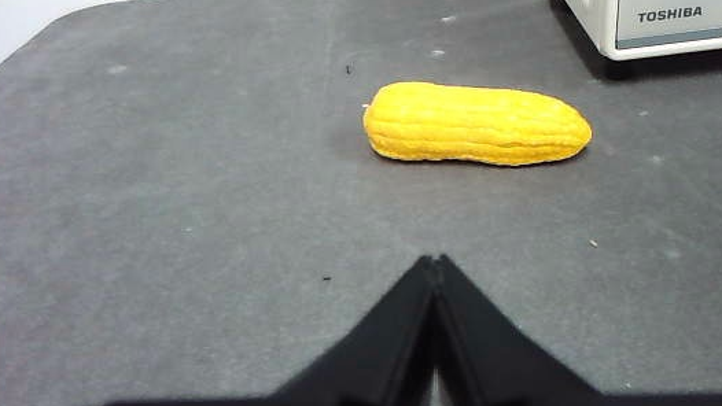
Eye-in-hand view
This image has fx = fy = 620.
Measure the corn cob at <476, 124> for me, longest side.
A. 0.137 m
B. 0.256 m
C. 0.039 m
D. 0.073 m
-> A
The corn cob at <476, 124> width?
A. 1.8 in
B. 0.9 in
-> A
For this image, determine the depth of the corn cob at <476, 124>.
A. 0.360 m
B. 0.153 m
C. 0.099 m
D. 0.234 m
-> A
